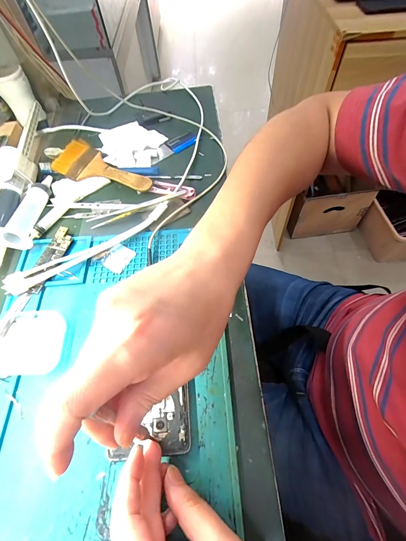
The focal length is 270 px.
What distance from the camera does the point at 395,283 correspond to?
1.074 m

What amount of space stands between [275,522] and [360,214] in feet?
3.923

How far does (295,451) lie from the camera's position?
0.373 meters

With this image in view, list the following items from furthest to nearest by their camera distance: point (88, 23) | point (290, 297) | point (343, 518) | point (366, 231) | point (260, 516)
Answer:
1. point (366, 231)
2. point (88, 23)
3. point (290, 297)
4. point (343, 518)
5. point (260, 516)

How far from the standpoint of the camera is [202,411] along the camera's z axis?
241 mm

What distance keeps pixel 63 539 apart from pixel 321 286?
0.518 meters

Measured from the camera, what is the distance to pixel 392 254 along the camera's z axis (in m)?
1.120

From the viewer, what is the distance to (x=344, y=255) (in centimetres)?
118.2

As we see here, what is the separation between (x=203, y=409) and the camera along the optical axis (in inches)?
9.53

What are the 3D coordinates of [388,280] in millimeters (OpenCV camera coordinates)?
(752, 40, 1083)

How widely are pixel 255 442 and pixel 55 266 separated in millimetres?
287

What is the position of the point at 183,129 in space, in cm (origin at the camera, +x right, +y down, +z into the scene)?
(-3.3, -24.1, 45.7)

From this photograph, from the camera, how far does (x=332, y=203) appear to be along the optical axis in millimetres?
1071

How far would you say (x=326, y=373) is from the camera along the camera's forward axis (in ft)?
1.304

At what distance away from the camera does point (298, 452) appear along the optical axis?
371mm

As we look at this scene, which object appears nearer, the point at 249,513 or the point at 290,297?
the point at 249,513

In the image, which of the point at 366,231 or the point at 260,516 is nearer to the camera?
the point at 260,516

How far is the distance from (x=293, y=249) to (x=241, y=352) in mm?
1043

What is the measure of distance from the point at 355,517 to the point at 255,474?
0.254 metres

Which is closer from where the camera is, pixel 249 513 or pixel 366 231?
pixel 249 513

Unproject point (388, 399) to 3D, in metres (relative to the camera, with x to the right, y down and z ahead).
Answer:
(0.188, 0.131, 0.271)

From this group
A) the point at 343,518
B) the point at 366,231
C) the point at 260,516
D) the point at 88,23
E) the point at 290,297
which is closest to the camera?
the point at 260,516

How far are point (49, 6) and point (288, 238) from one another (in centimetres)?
123.0
